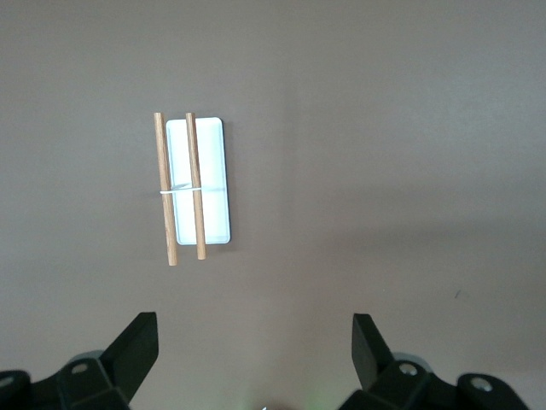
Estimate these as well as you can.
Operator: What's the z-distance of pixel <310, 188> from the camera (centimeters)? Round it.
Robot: About 63 centimeters.
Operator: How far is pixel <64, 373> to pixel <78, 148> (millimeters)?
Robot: About 651 millimeters.
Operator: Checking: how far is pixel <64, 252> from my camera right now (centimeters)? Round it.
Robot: About 68 centimeters.
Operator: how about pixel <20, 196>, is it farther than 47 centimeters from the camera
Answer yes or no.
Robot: Yes.
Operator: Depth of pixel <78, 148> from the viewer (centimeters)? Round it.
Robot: About 64 centimeters.
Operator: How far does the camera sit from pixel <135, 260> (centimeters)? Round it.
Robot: About 67 centimeters.
